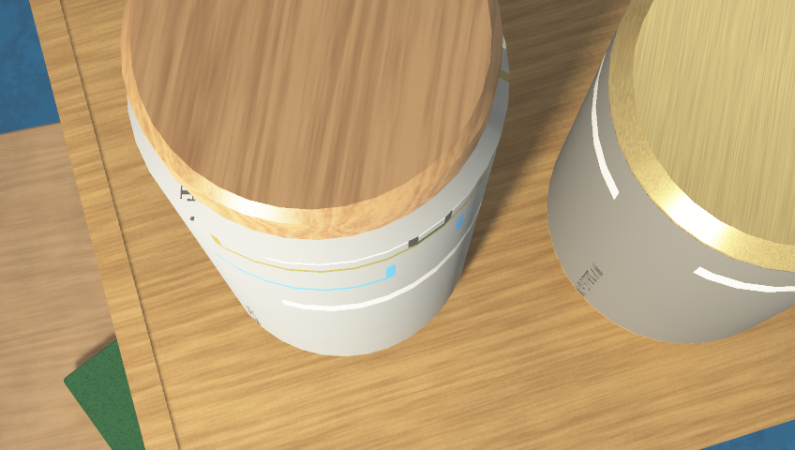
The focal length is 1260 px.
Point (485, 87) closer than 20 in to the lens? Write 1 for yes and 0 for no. 1
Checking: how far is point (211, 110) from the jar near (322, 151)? About 0.8 in.
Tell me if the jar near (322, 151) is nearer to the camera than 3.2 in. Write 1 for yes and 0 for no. 0
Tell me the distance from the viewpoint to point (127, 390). About 37.0 in.
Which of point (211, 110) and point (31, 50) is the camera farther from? Point (31, 50).
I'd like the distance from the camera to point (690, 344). About 13.6 in.
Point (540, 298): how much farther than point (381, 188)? About 5.9 in.
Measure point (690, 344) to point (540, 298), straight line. About 1.7 in.
